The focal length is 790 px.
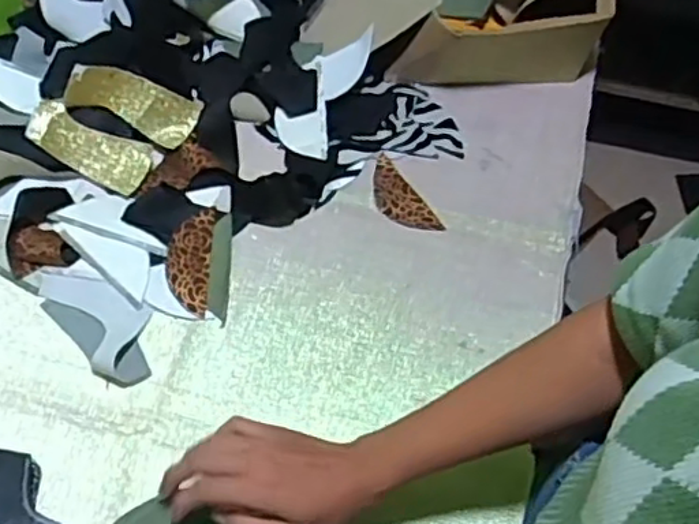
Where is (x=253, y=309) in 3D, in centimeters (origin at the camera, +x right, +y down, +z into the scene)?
(-8.8, 4.3, 71.6)

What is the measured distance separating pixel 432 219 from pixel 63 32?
17.23 inches

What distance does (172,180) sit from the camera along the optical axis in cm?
76.2

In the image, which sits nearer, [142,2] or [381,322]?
[381,322]

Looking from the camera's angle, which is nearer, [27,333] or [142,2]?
[27,333]

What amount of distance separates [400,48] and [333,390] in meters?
0.348

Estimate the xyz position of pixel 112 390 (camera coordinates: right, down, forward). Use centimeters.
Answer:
(-20.4, 11.1, 67.0)

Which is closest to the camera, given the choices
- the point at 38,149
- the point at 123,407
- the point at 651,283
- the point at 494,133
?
the point at 651,283

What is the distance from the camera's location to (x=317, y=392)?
2.264 feet

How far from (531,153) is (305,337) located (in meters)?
0.308

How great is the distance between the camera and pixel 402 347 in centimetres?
71.9

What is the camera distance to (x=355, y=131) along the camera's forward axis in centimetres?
80.1

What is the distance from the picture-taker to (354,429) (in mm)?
683

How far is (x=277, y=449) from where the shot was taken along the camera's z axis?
56.4 cm

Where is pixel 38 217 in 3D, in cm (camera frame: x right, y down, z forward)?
(-29.5, -4.2, 73.6)

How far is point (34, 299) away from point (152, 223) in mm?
125

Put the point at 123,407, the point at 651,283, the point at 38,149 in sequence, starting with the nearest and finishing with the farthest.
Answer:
the point at 651,283
the point at 123,407
the point at 38,149

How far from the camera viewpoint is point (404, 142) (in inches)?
31.74

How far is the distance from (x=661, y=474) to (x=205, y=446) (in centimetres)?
35.4

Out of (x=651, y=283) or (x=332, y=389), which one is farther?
(x=332, y=389)

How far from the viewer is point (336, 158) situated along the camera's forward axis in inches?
30.75

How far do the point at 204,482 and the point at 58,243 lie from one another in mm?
295

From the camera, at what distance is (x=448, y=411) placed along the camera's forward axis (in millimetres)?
527
